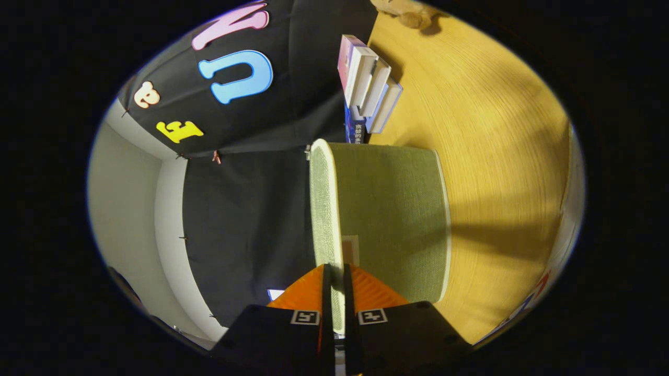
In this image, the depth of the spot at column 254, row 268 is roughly 87.3 centimetres.
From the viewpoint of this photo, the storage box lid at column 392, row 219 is 17.5 centimetres away.
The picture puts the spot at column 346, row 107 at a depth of 45.1 centimetres.
